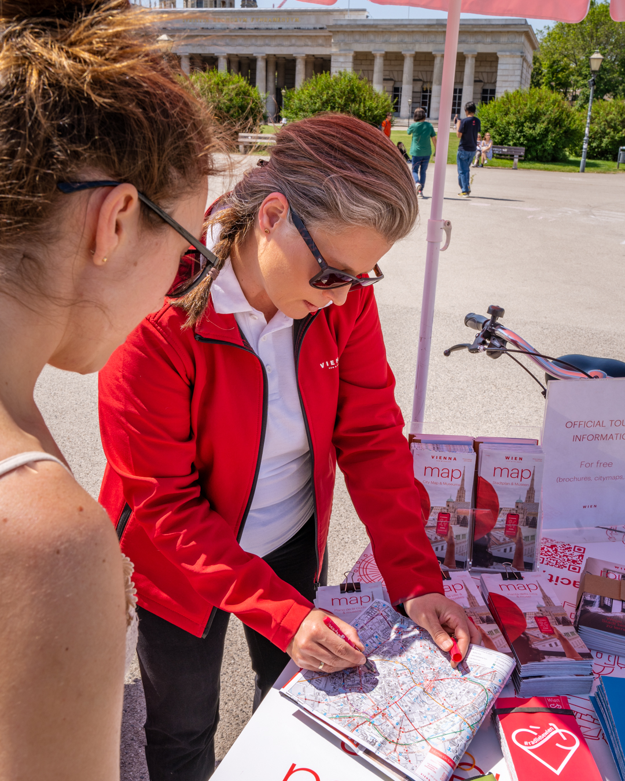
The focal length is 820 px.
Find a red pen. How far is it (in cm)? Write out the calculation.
Location: (347, 640)
Edge pixels: (325, 617), (374, 671)
Size in the image = sqrt((374 - 325)^2 + (671 - 617)^2) = 73 px
Physical size ≈ 9.6 cm
Distance from the camera = focal length * physical size / size in the image = 820 * 9.6 / 73 = 107.8 cm
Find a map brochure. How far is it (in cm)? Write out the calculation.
Location: (507, 506)
Edge pixels: (502, 570), (511, 445)
Size in the image = sqrt((511 - 502)^2 + (570 - 445)^2) = 125 px
Physical size ≈ 20.3 cm
Distance from the camera = focal length * physical size / size in the image = 820 * 20.3 / 125 = 133.2 cm
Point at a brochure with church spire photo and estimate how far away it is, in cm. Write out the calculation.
Location: (447, 498)
Edge pixels: (439, 444), (455, 568)
Size in the image = sqrt((455 - 439)^2 + (568 - 444)^2) = 125 px
Physical size ≈ 20.5 cm
Distance from the camera = focal length * physical size / size in the image = 820 * 20.5 / 125 = 134.5 cm
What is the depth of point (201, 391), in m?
1.158
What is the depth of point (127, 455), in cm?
112.5
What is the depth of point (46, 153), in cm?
74.0
